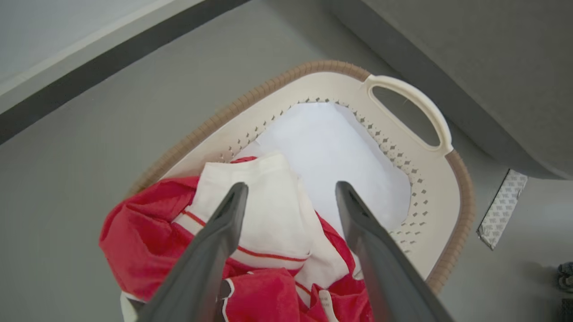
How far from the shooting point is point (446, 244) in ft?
0.632

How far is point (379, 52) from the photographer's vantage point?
1.245 ft

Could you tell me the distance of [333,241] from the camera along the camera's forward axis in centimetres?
24.9

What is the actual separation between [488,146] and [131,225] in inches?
18.91

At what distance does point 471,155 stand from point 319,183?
0.331 m

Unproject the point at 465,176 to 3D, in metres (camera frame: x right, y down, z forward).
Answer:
(0.173, 0.006, 0.206)

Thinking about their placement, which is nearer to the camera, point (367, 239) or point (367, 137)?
point (367, 239)

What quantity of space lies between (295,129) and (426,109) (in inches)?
5.62

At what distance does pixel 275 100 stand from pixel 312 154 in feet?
0.262

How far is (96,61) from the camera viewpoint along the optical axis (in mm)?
328

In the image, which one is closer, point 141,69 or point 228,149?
point 228,149

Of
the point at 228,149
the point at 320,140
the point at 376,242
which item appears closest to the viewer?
the point at 376,242

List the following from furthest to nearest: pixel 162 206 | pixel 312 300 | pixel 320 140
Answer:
pixel 320 140 → pixel 312 300 → pixel 162 206

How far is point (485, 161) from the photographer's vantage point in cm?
39.9

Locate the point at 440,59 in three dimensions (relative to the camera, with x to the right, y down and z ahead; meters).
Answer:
(0.217, -0.158, 0.299)

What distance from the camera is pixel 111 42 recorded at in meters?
0.325

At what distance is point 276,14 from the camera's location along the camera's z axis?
46.5cm

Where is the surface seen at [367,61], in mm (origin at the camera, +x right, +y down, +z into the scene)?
(162, -221, 437)

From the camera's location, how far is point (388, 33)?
1.098 ft

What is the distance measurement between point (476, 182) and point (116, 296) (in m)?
0.596

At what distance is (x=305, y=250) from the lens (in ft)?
0.714

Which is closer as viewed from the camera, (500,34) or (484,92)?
(500,34)

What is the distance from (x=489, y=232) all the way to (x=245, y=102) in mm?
446
